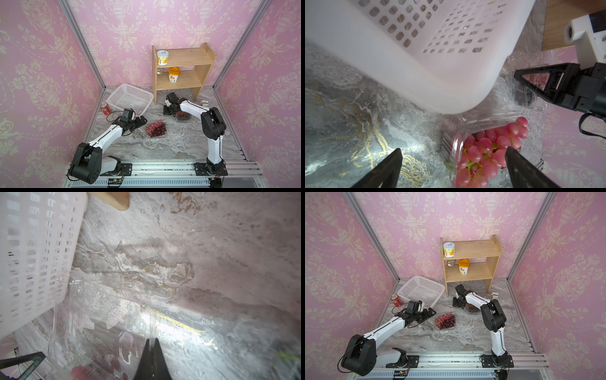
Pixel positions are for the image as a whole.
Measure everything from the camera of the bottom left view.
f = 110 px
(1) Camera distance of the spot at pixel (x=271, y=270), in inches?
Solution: 3.3 in
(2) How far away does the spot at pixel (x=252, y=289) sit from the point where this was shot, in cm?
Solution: 9.2 cm
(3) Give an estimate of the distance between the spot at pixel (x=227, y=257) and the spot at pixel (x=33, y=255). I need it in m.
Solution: 0.202 m
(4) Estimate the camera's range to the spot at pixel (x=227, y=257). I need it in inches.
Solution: 3.8 in
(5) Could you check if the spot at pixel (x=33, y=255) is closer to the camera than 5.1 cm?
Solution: no
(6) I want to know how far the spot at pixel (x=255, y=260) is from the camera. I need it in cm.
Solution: 8.8 cm
